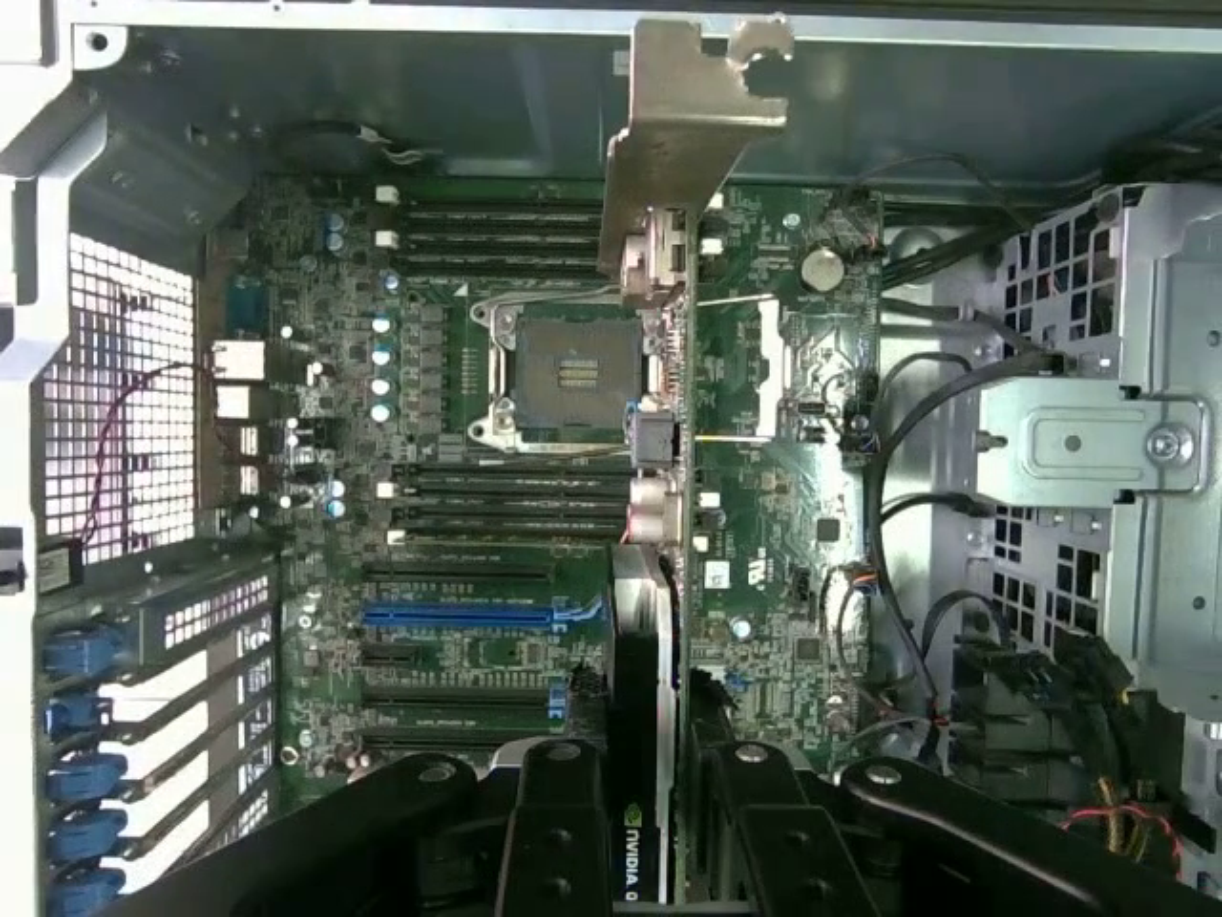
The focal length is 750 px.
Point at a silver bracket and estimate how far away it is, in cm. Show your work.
Position in the image: (1058, 440)
Edges: (976, 440), (1207, 447)
Size in the image = √((1207 - 976)² + (447 - 440)²) = 231 px
True size ≈ 8.8 cm
Distance from the camera = focal length · true size / size in the image = 750 · 8.8 / 231 = 28.6 cm
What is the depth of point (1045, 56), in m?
0.217
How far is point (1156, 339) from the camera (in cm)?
28.0
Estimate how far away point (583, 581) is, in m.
0.360
